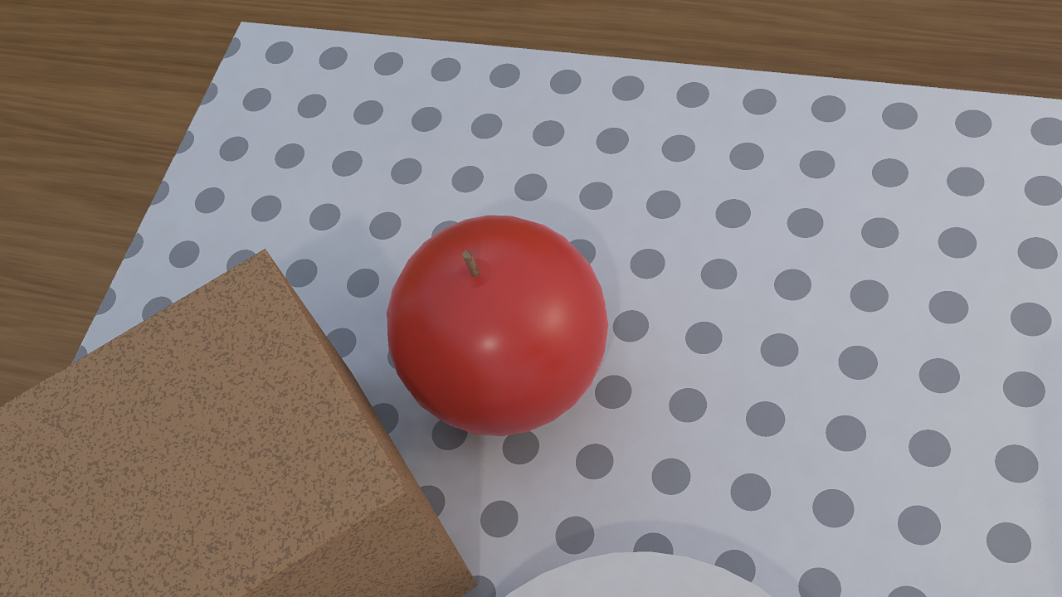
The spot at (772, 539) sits 13.6 inches from the camera.
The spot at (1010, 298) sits 14.5 inches from the camera.
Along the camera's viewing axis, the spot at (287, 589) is 11.5 inches out.
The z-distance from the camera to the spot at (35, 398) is 12.5 inches.
